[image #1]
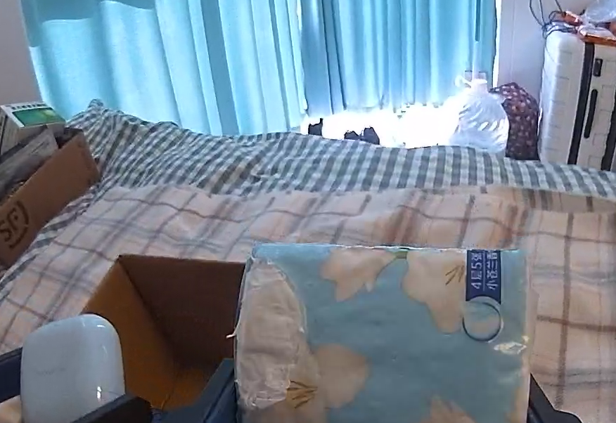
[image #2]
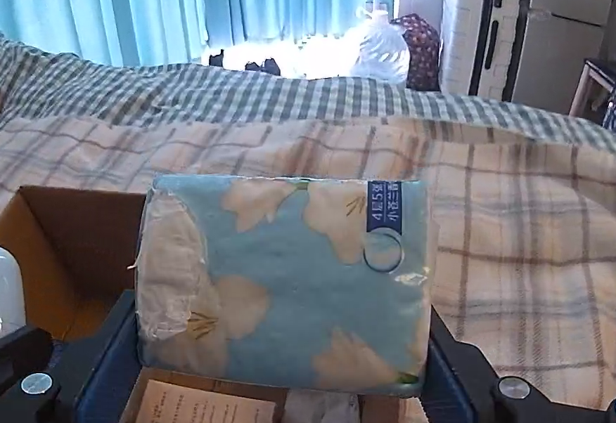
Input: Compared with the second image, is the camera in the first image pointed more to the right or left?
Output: left
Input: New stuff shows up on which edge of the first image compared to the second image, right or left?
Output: left
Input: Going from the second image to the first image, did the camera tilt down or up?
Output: up
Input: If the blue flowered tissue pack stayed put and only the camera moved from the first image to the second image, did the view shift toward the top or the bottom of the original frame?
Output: the bottom
